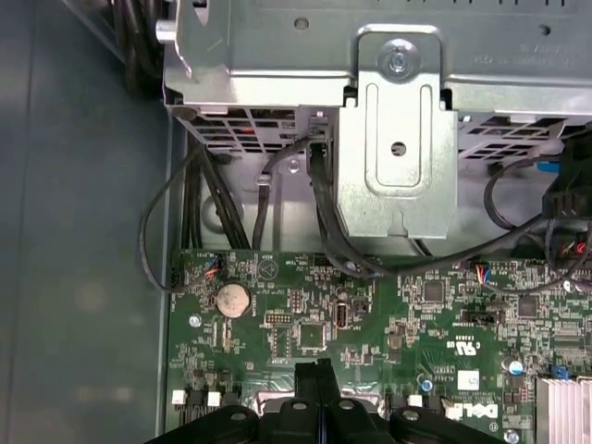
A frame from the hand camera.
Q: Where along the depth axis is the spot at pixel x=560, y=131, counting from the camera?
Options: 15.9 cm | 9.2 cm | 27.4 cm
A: 15.9 cm
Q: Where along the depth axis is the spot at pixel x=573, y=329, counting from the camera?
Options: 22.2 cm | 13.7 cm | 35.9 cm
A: 22.2 cm
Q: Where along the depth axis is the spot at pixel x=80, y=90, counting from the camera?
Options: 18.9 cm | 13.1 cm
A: 13.1 cm
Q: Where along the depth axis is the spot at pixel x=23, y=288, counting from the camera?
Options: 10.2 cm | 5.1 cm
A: 10.2 cm
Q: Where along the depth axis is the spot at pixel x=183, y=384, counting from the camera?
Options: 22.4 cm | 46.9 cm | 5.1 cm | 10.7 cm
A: 22.4 cm
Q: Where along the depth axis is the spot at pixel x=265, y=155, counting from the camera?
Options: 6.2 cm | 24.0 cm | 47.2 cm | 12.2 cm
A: 24.0 cm
